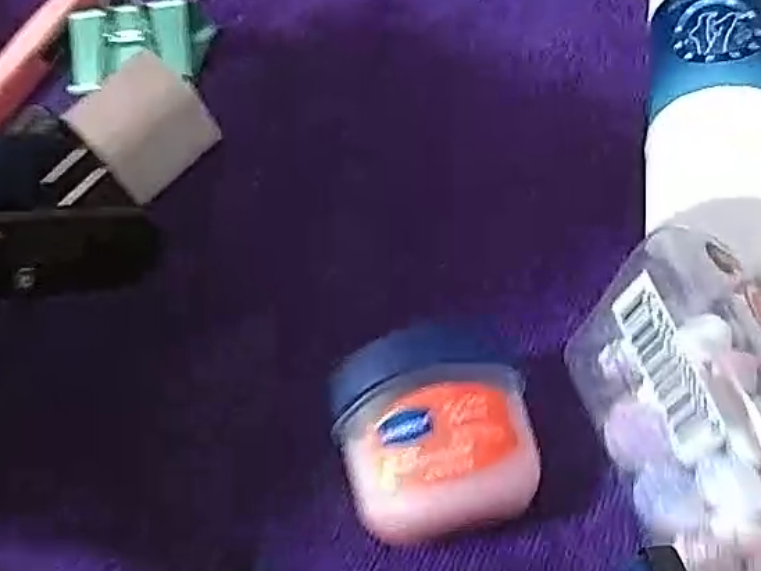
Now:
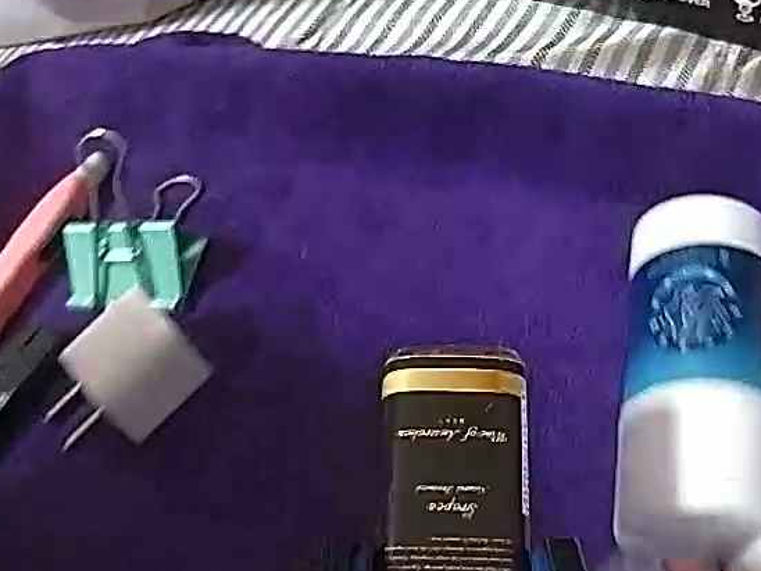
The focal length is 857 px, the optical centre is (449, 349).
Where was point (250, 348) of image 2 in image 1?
[261, 117]
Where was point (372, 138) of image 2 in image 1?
out of view
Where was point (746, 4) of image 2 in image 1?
out of view
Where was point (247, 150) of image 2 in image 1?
out of view
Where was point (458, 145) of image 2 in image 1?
out of view
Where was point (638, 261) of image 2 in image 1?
out of view
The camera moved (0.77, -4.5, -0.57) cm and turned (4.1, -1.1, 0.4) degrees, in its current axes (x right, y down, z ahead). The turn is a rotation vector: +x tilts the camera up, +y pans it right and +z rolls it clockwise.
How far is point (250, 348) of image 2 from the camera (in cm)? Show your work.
Same point in image 1: (261, 117)
Lens distortion: too large to triangulate
Depth ≈ 22.8 cm
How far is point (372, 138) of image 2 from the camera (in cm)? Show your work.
Same point in image 1: out of view, so can't triangulate
Depth ≈ 24.1 cm
